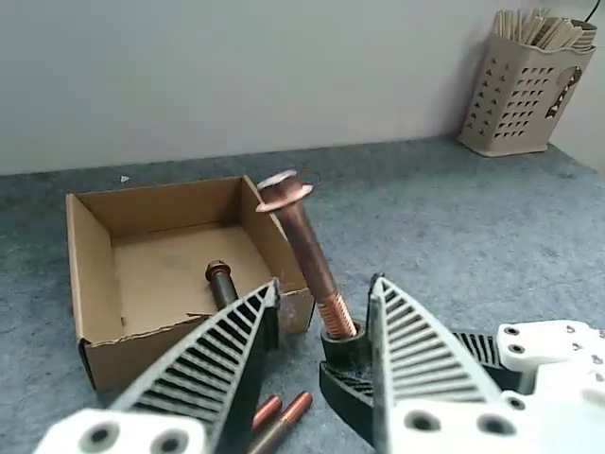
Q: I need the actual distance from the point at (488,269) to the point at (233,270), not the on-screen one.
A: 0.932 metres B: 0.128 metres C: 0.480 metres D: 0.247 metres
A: D: 0.247 metres
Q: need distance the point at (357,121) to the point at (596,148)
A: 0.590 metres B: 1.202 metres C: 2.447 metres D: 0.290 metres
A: A: 0.590 metres
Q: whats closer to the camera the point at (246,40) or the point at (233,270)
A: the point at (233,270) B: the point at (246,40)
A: A: the point at (233,270)
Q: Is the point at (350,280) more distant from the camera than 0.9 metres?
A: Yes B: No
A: B: No
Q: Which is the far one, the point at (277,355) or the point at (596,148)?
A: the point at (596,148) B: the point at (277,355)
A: A: the point at (596,148)
